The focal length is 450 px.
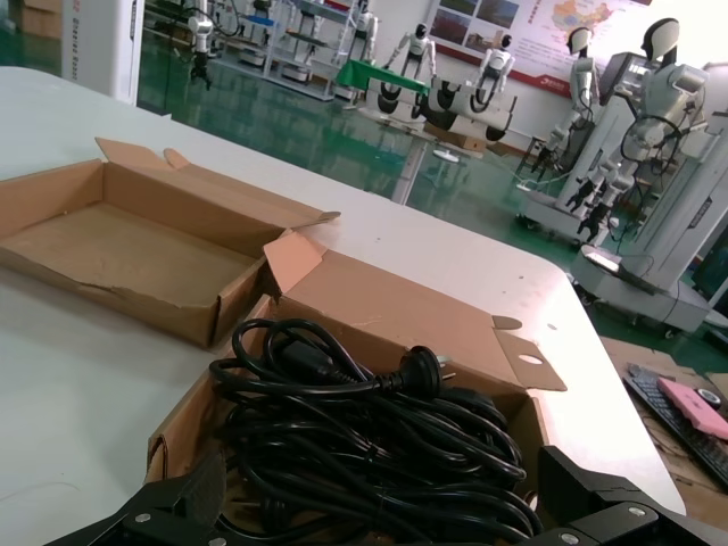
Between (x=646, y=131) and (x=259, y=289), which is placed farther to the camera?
(x=646, y=131)

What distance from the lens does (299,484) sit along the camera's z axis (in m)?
0.25

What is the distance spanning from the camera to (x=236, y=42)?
4.74 metres

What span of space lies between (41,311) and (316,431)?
0.26m

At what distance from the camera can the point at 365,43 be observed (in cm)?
473.7

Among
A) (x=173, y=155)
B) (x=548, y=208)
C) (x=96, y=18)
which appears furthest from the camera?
(x=548, y=208)

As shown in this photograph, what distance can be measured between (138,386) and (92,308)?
0.10 meters

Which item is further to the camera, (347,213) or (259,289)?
(347,213)

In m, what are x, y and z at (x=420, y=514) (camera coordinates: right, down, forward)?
(0.031, 0.135, 0.249)

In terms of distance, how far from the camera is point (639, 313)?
216.9 centimetres

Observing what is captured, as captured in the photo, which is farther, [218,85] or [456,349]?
[218,85]

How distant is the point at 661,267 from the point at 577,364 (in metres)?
1.93

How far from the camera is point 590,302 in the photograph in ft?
7.42

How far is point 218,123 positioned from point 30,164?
10.292ft

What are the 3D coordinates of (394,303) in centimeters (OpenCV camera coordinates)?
(3.1, 3.0, 48.3)

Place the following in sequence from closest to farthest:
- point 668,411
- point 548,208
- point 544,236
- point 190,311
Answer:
point 190,311, point 668,411, point 548,208, point 544,236

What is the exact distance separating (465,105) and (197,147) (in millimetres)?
1180

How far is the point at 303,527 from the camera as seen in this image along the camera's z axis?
25.8 centimetres

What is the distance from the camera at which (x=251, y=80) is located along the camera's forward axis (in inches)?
197.18

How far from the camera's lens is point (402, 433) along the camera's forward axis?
28.9 cm

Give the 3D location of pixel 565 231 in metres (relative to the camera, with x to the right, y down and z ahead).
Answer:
(1.409, -0.308, 3.126)

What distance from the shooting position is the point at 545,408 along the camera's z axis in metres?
0.45

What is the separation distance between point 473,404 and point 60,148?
0.65m
